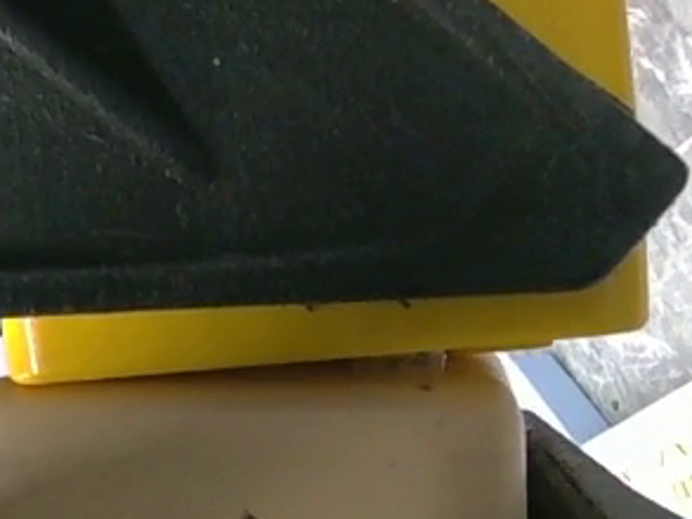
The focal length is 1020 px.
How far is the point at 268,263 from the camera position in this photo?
0.264 feet

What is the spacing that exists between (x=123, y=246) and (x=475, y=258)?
0.028 meters

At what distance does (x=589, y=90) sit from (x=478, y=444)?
1.29 inches

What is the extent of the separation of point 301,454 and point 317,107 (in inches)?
1.22

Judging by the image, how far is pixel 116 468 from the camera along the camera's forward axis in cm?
9.2

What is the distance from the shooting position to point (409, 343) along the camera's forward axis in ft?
0.293

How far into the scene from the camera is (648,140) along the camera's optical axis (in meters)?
0.079

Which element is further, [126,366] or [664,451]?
[664,451]

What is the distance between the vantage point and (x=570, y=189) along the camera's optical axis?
3.11 inches

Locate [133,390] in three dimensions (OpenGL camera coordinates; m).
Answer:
(-0.020, -0.012, -0.093)

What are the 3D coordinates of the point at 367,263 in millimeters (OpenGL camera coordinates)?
(2, 0, -80)

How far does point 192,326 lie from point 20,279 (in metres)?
0.016

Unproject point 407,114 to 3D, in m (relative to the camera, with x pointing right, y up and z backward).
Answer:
(0.005, 0.011, -0.079)

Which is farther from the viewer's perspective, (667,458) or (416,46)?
(667,458)

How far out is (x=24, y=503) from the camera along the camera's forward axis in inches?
3.67

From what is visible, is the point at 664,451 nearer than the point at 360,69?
No

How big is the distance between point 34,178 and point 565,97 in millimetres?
42

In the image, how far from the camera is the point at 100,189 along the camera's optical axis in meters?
0.081

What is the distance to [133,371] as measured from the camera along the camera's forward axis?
3.65 inches

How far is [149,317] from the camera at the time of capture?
0.091 meters
